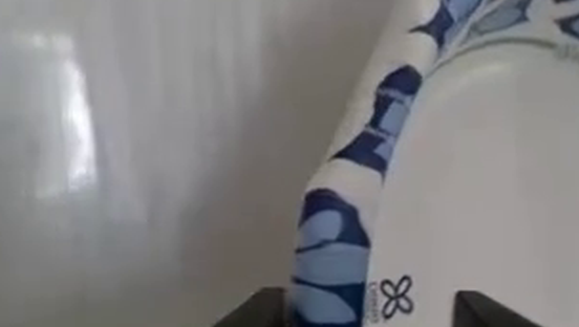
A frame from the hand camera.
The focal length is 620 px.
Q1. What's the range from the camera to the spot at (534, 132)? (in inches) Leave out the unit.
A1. 7.3

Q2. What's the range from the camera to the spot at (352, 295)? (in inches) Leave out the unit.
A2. 3.8

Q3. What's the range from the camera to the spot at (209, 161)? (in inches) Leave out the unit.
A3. 5.3

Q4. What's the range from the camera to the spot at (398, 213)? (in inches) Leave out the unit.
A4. 6.2

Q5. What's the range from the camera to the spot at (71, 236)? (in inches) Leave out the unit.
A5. 4.8

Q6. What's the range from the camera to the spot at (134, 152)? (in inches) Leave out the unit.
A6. 5.0

